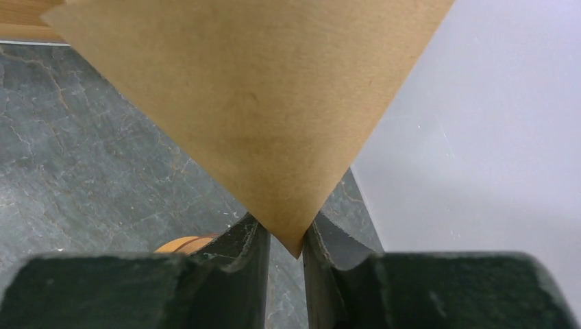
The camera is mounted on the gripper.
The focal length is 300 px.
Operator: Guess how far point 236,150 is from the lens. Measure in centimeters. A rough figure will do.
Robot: 9cm.
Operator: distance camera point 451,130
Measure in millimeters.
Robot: 552mm.
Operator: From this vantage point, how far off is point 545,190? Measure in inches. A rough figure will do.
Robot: 18in.
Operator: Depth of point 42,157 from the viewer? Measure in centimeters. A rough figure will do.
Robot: 39cm.
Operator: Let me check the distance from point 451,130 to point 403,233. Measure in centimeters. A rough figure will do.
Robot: 26cm.
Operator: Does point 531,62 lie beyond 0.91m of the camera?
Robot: No.
